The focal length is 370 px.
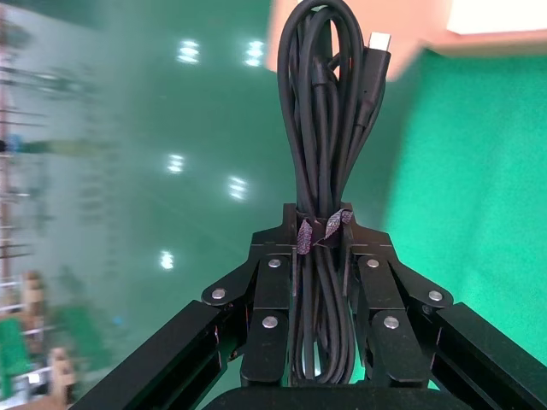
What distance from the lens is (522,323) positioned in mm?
357

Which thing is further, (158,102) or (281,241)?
(158,102)

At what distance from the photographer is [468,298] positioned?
0.393 m

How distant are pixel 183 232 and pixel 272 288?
0.756 meters

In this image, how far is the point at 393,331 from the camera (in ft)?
0.293

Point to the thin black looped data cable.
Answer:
[320, 162]

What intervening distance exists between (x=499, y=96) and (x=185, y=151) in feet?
1.964

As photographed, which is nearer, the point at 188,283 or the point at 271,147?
the point at 271,147

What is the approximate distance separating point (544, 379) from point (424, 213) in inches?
14.42

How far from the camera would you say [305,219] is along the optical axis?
14.6 cm

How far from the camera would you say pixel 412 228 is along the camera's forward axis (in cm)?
43.3

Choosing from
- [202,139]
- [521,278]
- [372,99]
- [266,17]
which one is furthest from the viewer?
[202,139]

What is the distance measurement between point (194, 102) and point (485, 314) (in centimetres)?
62.3

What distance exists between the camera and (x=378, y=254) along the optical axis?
5.08 inches

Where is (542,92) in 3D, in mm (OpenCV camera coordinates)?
(250, -105, 329)

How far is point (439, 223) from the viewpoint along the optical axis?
409 millimetres

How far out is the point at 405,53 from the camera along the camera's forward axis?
0.419 m

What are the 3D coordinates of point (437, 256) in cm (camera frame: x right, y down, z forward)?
(18.8, 6.0, 41.5)
